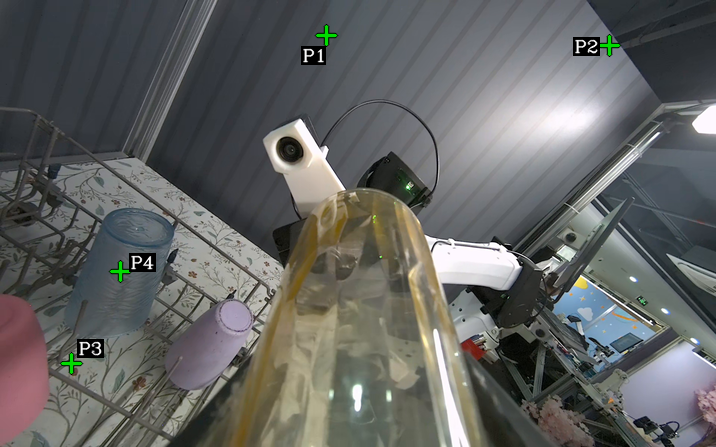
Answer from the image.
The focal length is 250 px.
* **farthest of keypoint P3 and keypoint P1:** Keypoint P1
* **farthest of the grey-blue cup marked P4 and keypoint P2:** Keypoint P2
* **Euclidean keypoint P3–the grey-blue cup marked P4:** 145 mm
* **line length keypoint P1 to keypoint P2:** 658 mm
